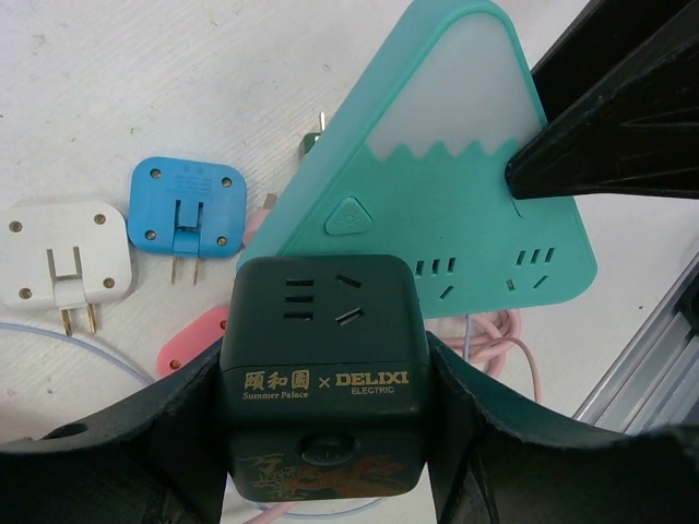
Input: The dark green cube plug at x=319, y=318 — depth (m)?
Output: 0.113
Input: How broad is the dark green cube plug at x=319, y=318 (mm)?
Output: 50
